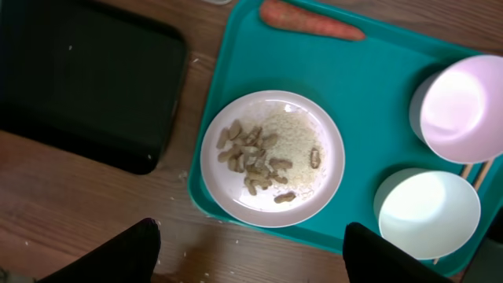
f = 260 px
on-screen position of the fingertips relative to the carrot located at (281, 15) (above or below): below
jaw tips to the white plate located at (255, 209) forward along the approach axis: 21.4 cm
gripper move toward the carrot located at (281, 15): right 3.3 cm, up 7.4 cm, forward 24.8 cm
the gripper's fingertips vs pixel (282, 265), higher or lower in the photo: higher
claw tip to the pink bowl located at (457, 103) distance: 34.9 cm
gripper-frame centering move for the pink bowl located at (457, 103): right 25.6 cm, down 2.4 cm
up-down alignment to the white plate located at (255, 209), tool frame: down 17.4 cm
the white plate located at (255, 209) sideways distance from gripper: right 0.5 cm
